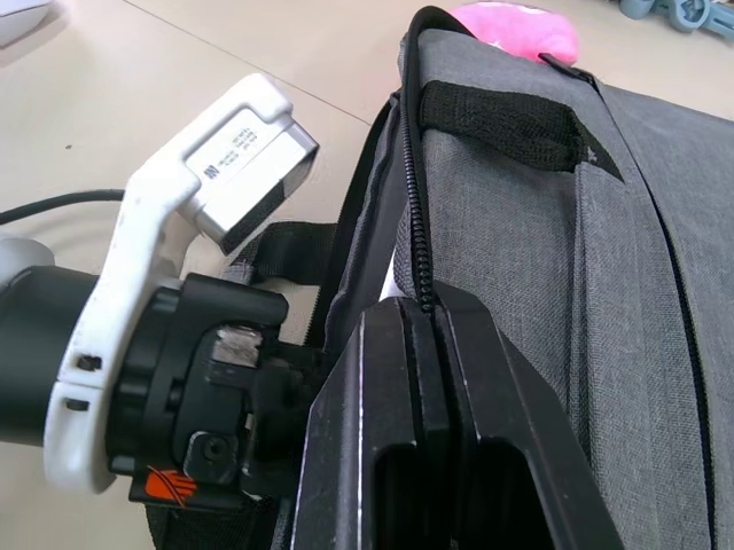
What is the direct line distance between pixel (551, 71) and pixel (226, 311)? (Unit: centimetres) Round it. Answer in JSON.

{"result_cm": 18}

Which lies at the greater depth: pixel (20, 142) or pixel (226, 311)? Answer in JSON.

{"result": "pixel (20, 142)"}

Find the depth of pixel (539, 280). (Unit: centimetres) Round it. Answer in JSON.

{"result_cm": 11}

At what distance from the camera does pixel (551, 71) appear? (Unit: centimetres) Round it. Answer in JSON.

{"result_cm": 20}

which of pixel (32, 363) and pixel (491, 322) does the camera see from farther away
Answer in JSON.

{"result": "pixel (32, 363)"}

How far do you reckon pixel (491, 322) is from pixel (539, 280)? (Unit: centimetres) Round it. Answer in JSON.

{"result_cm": 4}

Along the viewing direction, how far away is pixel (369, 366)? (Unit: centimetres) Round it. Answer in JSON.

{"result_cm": 6}

